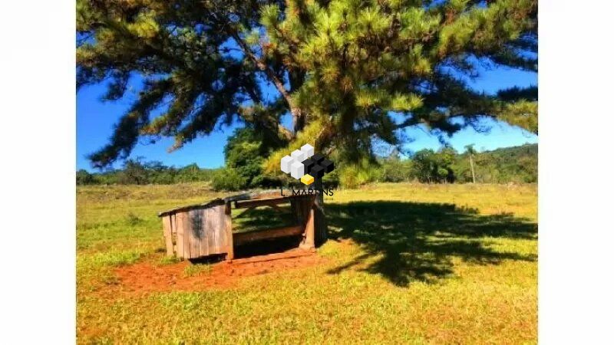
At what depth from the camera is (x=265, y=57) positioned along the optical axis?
19.9 feet

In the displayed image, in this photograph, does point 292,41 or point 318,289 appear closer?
point 292,41

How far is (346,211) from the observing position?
11461 mm

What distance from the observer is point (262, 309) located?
3949mm

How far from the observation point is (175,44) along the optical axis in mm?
5742

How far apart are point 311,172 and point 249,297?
4.53 ft

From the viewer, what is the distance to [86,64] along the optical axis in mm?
5266

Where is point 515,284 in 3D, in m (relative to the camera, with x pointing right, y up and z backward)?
(2.24, -1.20, -4.68)

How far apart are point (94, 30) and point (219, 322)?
11.5 ft

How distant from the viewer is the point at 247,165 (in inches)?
293

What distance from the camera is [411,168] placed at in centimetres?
877

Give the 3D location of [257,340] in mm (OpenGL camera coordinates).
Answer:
(-377, -1277, -3318)

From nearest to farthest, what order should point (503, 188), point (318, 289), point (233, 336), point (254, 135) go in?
point (233, 336) < point (318, 289) < point (254, 135) < point (503, 188)

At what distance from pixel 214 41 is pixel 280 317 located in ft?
14.5

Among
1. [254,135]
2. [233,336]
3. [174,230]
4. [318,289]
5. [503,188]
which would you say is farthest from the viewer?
[503,188]

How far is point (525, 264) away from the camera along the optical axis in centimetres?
547

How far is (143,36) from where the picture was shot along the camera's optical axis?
15.8ft

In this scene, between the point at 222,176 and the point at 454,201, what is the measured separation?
734 cm

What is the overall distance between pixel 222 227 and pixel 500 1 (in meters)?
4.01

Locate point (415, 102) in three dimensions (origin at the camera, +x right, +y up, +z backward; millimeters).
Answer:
(831, 537, -3334)

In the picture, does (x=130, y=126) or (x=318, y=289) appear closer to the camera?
(x=318, y=289)

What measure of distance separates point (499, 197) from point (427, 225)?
2.55 m
